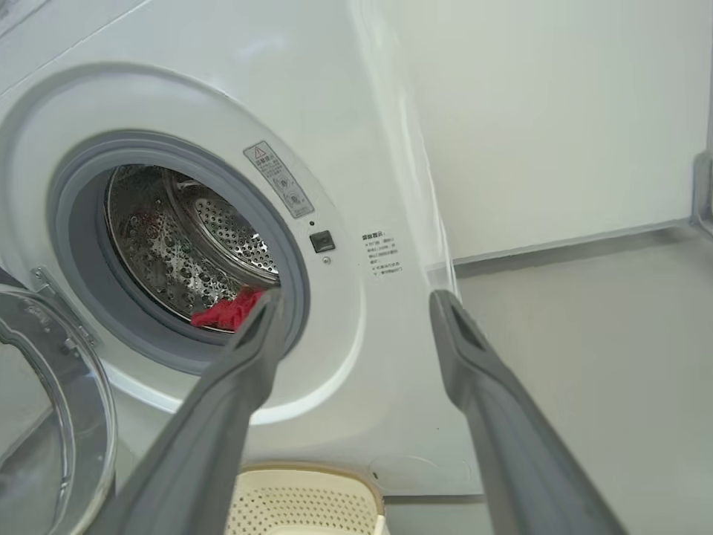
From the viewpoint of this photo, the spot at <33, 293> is 43.4 cm away.
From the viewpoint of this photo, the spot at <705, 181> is 83.4 cm away.
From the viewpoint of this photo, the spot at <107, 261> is 49.2 cm away.
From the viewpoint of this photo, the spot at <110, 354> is 50.5 cm away.
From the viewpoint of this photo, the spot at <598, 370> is 67.8 cm away.
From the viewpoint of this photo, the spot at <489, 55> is 77.7 cm away.
